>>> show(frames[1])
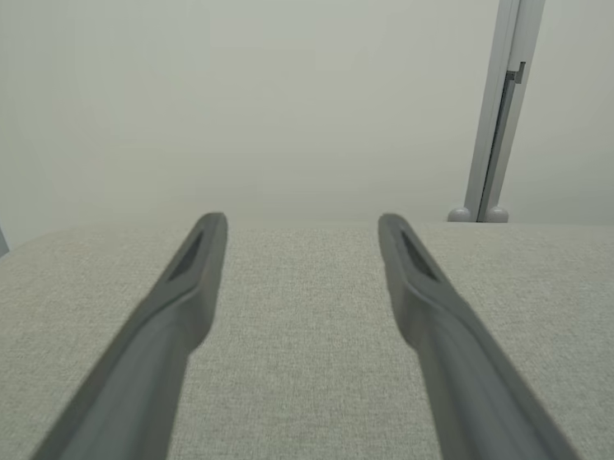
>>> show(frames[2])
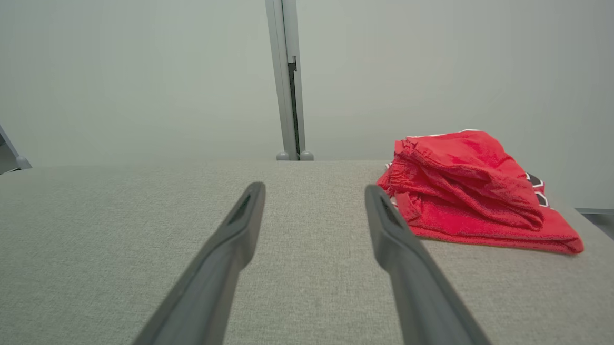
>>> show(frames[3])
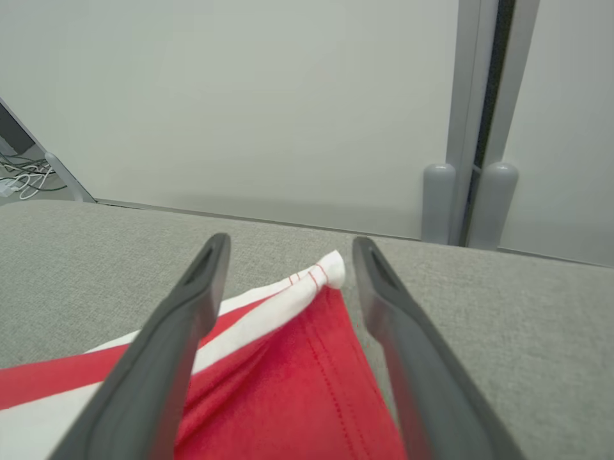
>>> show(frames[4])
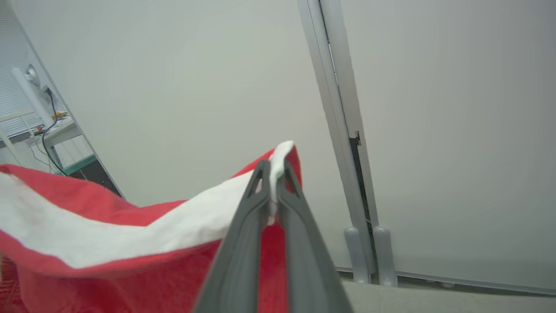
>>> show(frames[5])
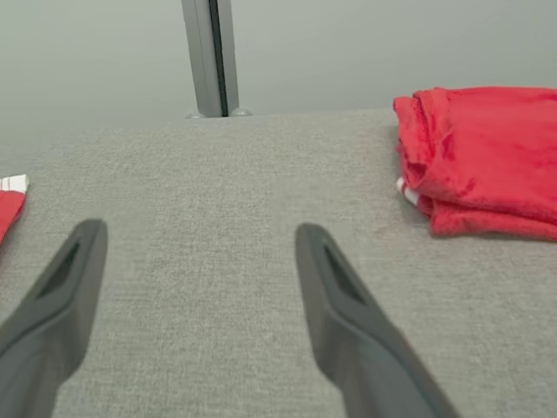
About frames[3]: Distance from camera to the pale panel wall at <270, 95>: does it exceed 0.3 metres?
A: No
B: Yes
B
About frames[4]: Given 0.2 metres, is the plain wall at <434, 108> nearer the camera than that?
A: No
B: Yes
A
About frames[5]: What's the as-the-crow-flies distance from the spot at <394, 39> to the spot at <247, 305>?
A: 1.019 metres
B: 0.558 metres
B
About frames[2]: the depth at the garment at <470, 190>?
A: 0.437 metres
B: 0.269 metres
B
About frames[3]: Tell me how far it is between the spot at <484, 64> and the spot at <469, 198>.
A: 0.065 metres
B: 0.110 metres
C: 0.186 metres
C
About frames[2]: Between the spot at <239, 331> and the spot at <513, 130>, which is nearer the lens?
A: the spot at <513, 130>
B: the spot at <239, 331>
B
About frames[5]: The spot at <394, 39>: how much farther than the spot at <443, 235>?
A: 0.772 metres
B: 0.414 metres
B
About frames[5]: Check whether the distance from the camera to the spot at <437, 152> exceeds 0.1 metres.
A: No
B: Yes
B
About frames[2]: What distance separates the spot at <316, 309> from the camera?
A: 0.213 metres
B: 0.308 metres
A
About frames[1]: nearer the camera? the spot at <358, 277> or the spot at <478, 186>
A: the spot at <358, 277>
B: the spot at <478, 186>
A
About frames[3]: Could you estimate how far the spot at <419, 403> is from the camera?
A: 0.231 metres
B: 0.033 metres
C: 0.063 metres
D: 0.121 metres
C
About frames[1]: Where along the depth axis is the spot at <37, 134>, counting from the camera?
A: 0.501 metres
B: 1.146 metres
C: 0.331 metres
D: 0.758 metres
D
